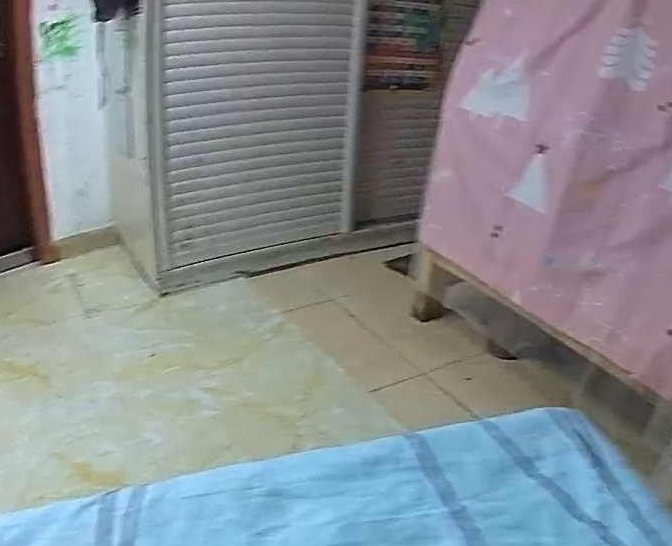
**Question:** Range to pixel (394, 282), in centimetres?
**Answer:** 224.0

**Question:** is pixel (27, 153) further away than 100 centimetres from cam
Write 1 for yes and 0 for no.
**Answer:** 1

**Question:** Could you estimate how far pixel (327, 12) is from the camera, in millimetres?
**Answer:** 1996

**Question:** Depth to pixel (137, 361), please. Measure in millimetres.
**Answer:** 1727

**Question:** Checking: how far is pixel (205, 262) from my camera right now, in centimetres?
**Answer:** 214.6

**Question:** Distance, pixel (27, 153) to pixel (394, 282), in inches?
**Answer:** 60.0

